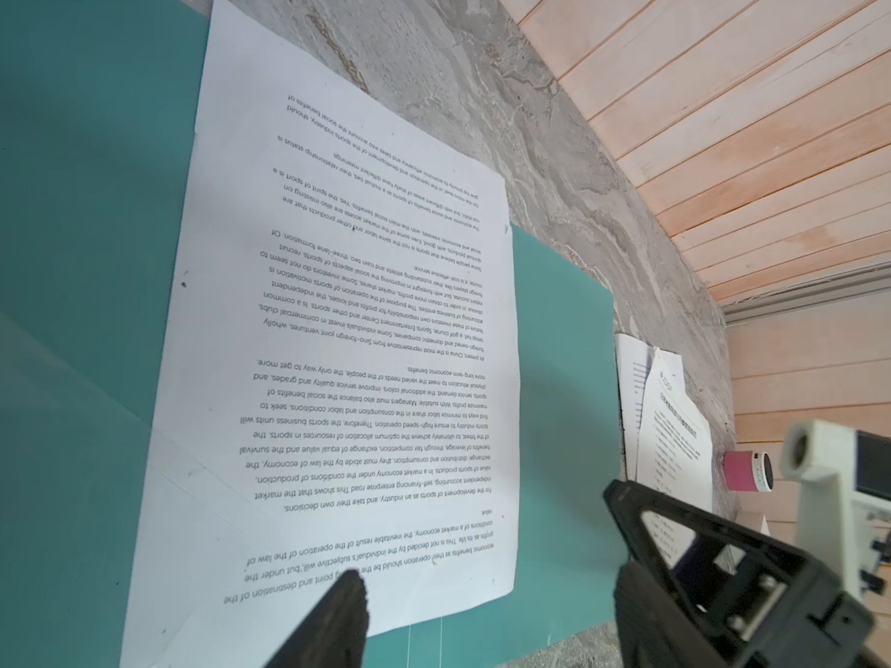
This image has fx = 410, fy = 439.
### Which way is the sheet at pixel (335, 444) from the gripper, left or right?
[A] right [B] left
[B] left

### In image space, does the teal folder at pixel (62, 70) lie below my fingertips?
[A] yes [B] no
[B] no

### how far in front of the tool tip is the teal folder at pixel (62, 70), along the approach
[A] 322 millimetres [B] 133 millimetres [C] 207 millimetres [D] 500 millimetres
[B] 133 millimetres

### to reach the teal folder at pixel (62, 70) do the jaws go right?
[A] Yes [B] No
[B] No

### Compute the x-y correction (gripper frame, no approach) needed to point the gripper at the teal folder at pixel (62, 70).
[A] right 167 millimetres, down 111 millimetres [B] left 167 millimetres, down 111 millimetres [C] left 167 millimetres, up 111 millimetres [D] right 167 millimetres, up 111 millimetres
[C] left 167 millimetres, up 111 millimetres

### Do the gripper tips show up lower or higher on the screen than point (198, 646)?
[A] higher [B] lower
[A] higher

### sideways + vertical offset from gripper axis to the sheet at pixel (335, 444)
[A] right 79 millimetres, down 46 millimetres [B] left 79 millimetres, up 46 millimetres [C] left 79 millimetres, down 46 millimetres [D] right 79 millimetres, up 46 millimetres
[C] left 79 millimetres, down 46 millimetres

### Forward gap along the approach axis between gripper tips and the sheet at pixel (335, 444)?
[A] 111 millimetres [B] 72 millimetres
[A] 111 millimetres

